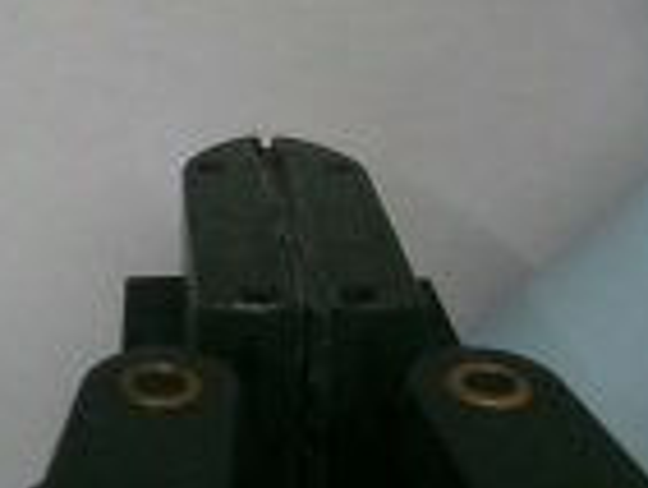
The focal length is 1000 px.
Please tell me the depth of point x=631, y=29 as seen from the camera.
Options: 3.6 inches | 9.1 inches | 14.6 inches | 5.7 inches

5.7 inches

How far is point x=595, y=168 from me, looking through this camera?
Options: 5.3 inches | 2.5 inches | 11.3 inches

5.3 inches

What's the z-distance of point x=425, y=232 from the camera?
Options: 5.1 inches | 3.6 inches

5.1 inches

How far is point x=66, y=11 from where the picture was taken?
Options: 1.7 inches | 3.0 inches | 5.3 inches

5.3 inches

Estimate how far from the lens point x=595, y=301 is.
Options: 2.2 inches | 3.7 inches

3.7 inches

